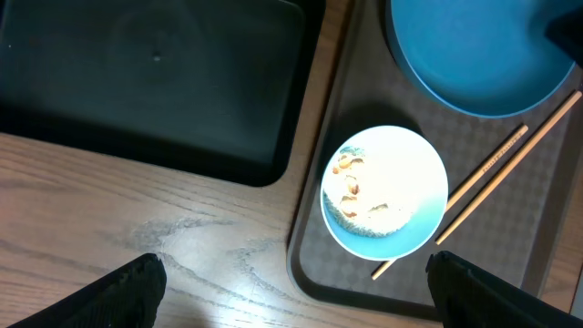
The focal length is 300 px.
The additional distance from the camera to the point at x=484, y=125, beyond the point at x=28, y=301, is six centimetres.
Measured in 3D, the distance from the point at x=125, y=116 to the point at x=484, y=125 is thirty-seven centimetres.
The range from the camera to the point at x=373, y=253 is twenty-seven centimetres.
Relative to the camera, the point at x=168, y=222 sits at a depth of twenty-eight centimetres.
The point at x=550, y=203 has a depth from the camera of thirty-four centimetres.
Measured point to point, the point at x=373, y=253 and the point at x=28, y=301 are thirty-two centimetres apart.
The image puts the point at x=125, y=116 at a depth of twenty-seven centimetres.
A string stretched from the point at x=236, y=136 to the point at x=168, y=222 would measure ten centimetres.
